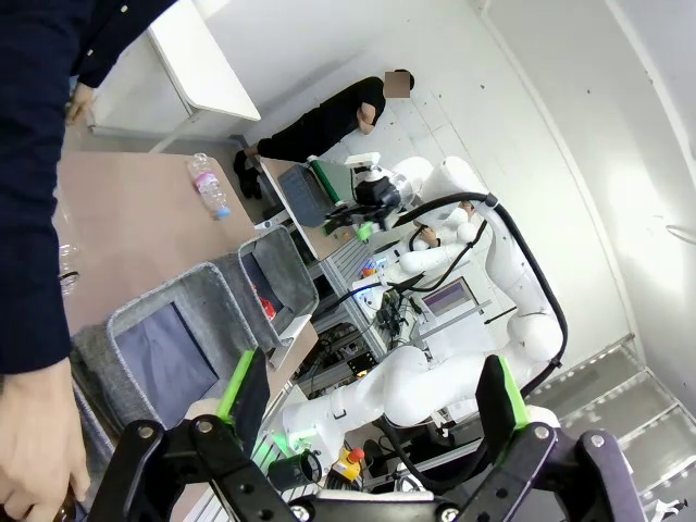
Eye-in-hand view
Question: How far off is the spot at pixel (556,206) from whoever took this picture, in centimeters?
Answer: I'd estimate 302 centimeters.

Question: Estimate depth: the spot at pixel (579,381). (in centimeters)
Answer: Its depth is about 311 centimeters.

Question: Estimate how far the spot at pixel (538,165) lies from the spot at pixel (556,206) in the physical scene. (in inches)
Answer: It comes to 15 inches.

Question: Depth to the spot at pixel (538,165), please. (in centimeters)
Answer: I'd say 299 centimeters.

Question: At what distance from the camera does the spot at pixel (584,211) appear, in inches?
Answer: 117 inches or so.

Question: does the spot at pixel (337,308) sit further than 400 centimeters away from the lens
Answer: no

